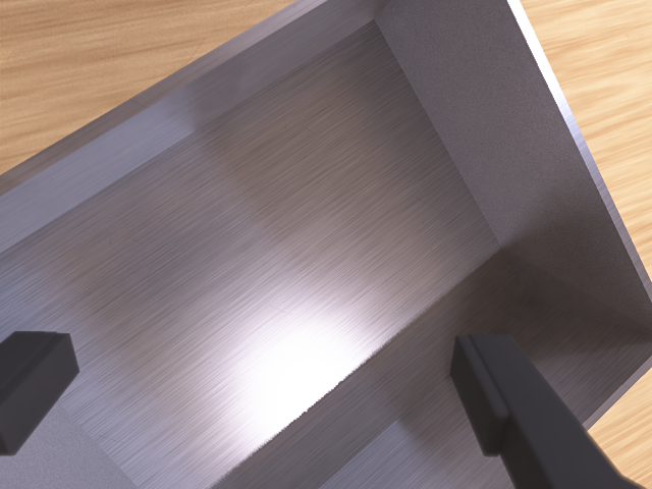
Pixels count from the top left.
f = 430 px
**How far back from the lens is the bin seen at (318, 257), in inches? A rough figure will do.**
Along the camera's viewing axis, the bin seen at (318, 257) is 9 inches out.

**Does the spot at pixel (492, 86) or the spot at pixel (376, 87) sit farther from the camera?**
Comparing the spot at pixel (376, 87) and the spot at pixel (492, 86), the more distant object is the spot at pixel (376, 87).

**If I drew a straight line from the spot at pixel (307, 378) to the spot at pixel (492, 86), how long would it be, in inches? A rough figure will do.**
The distance from the spot at pixel (307, 378) to the spot at pixel (492, 86) is 7 inches.

